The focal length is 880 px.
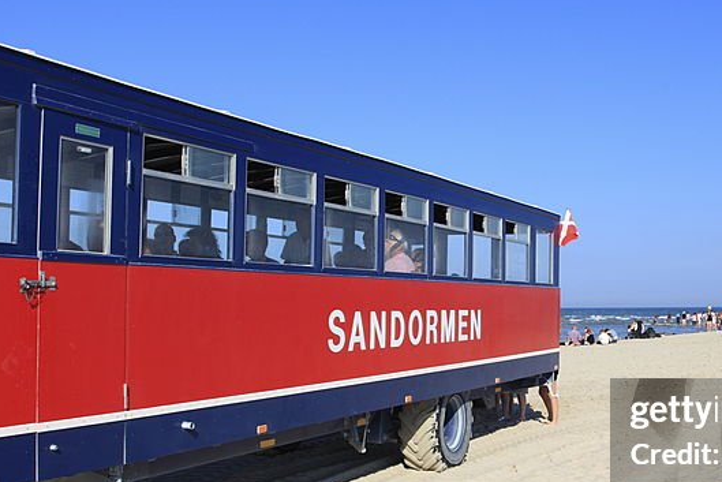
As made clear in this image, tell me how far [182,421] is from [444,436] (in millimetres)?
4767

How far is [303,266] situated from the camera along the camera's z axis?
26.5ft

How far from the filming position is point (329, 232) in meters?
8.49

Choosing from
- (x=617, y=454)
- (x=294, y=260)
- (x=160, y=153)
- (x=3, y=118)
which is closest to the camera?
(x=3, y=118)

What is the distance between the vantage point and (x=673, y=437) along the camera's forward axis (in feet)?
40.6

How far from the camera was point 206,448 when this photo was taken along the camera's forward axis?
23.0 feet

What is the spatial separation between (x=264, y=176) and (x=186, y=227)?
106 cm

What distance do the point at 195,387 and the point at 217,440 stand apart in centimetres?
51

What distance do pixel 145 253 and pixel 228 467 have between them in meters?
4.95

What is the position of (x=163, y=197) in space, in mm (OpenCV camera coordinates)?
(-1409, -309, 6655)

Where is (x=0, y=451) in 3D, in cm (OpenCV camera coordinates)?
(-207, 123, 540)

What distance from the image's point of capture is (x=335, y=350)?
8.41m

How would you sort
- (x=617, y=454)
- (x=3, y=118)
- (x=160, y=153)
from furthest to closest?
(x=617, y=454), (x=160, y=153), (x=3, y=118)

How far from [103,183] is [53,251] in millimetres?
660

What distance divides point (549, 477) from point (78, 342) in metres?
5.87

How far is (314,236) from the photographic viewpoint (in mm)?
8245

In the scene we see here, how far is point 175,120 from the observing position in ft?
22.2

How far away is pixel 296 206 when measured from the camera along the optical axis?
8.07 metres

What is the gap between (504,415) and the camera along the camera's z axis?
13.7 metres

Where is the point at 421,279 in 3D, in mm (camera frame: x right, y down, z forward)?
(691, 437, 10039)

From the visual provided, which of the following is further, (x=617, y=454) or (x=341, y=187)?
(x=617, y=454)

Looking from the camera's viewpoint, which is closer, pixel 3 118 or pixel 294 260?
pixel 3 118
